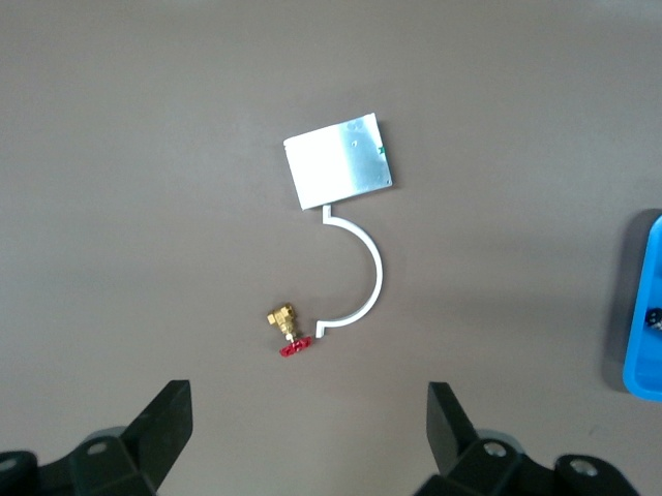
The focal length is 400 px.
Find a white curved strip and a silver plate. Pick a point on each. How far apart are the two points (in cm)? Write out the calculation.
White curved strip: at (327, 219), depth: about 58.0 cm
Silver plate: at (336, 160), depth: about 54.9 cm
Gap in the image plane: about 7.9 cm
Depth gap = 58.0 - 54.9 = 3.1 cm
Distance = sqrt(gap in the image plane^2 + depth gap^2) = sqrt(7.9^2 + 3.1^2) = 8.5 cm
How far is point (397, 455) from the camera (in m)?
0.636
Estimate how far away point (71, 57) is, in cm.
61.5
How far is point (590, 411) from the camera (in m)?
0.587
